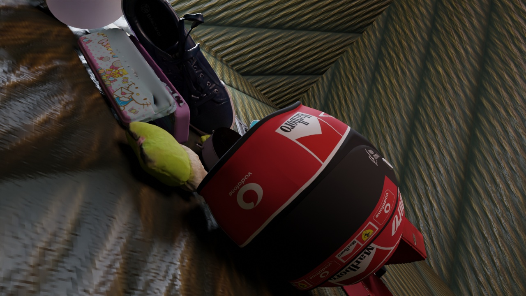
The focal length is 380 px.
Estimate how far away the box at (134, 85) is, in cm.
55.1
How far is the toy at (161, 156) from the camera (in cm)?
44.5
